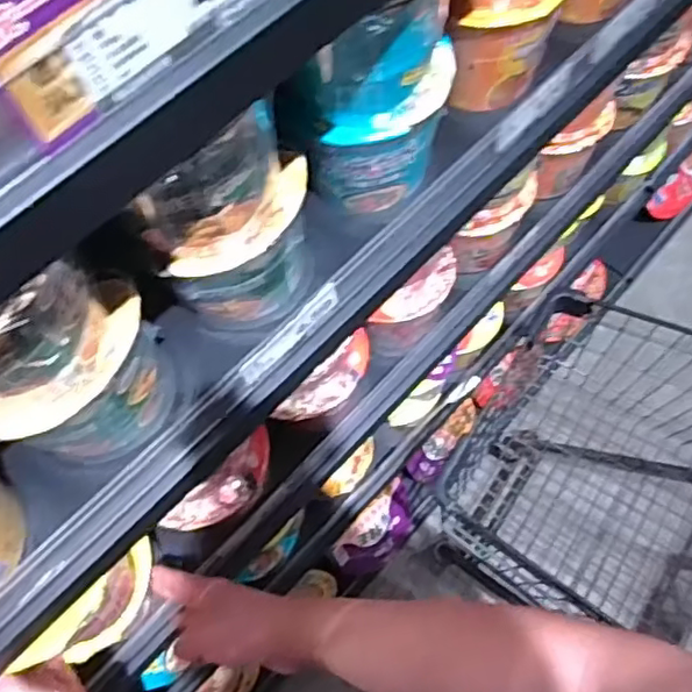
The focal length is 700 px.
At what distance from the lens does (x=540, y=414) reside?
109.6cm

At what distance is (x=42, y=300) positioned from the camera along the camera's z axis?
34.9 centimetres

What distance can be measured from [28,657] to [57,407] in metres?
0.216

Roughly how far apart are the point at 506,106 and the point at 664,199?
0.917 m

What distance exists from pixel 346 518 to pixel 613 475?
16.37 inches

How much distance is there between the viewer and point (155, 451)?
0.490m

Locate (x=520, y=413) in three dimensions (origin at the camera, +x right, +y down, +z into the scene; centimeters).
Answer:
(29.2, 11.3, 112.0)

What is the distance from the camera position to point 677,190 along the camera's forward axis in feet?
4.443

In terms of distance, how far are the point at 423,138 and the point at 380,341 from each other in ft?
1.012

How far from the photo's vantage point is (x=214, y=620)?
0.537 metres

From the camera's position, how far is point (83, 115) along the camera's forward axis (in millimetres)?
271

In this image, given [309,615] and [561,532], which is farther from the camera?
[561,532]

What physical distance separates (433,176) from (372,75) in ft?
0.464

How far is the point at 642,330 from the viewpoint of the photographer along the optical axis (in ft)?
2.653

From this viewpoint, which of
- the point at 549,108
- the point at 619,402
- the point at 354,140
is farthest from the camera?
the point at 619,402

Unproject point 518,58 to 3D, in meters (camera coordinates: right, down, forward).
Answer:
(0.135, -0.221, 0.532)

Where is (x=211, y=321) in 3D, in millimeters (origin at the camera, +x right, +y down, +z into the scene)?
(-99, -18, 546)

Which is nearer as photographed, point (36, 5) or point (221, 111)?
point (36, 5)

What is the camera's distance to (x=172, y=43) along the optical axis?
275mm

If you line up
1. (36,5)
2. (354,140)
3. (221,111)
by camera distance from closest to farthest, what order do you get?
(36,5) < (221,111) < (354,140)

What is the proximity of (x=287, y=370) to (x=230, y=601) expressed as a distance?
7.24 inches

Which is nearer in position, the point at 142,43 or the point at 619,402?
the point at 142,43

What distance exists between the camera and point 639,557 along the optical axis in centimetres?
101.5
